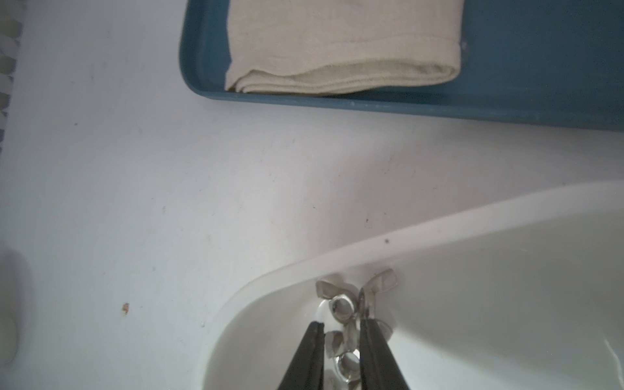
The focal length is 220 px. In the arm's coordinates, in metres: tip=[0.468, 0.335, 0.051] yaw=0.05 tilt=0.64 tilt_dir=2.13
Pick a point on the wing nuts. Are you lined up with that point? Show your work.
Wing nuts: at (341, 309)
Where the gripper would land if it went straight down: (343, 307)
Offset right in the image: about -0.001 m
Offset up in the image: about -0.002 m
Image right, in the arm's axes = (cos(yaw), sin(yaw)) = (cos(0.05), sin(0.05)) = (0.999, 0.050)
Image up, in the arm's axes = (-sin(yaw), cos(yaw)) = (-0.050, 0.999)
Move = offset right * image right + offset up * image up = -0.001 * (0.999, 0.050) + (-0.002) * (-0.050, 0.999) = (-0.001, -0.002) m
New position = tip + move = (0.468, 0.335) + (-0.001, -0.002) = (0.467, 0.333) m
Length of the move = sqrt((-0.001)^2 + (-0.002)^2) = 0.002 m
Lined up (within 0.02 m)? 0.002 < 0.02, so yes
